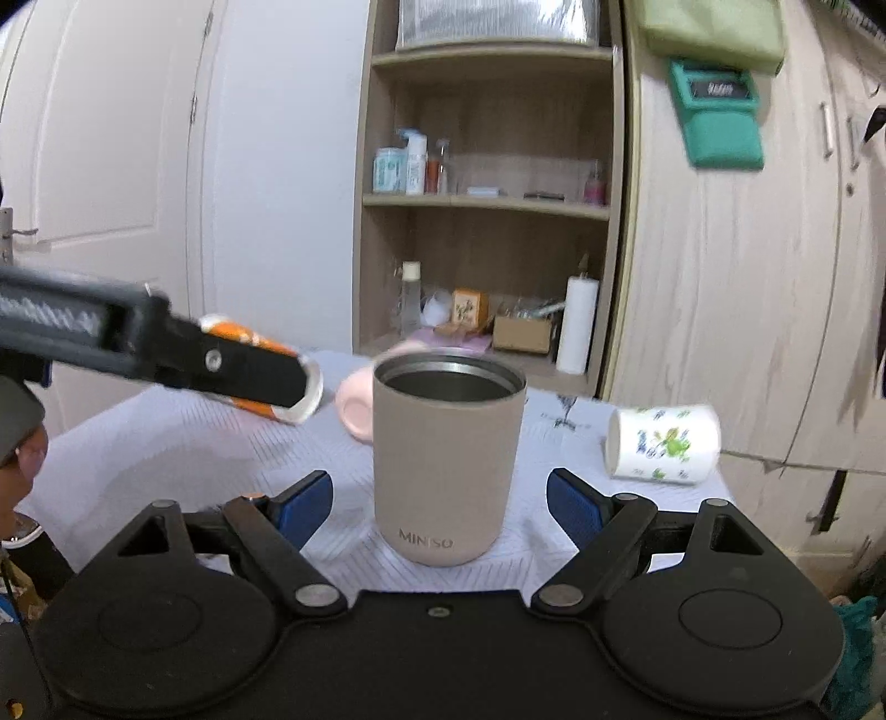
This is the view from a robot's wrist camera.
Q: Looking at the taupe steel-lined tumbler, how wide is it? In cm, please.
A: 7 cm
Q: How far does the taupe steel-lined tumbler lie from the point of view of this shot? In cm, please.
A: 17 cm
Q: Report the longest visible dimension of the taupe steel-lined tumbler. In cm, please.
A: 12 cm
